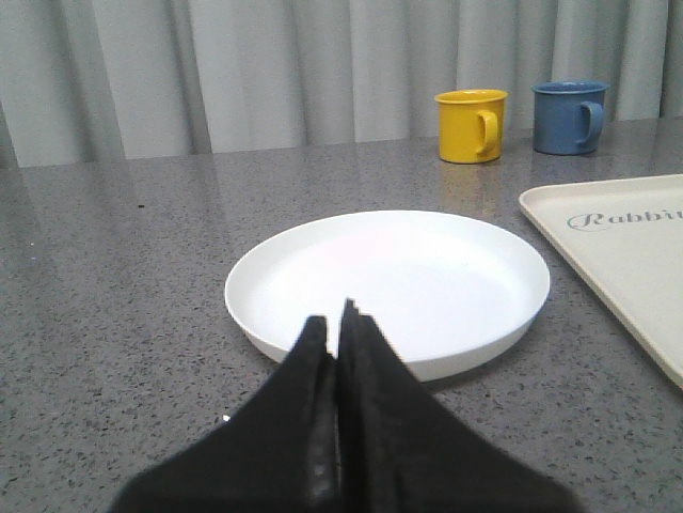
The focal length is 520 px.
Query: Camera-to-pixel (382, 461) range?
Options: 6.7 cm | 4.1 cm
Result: 6.7 cm
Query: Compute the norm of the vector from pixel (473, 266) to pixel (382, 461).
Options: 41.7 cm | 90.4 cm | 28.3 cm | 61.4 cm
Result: 28.3 cm
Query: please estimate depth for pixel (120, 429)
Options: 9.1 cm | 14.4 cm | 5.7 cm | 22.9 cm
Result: 22.9 cm
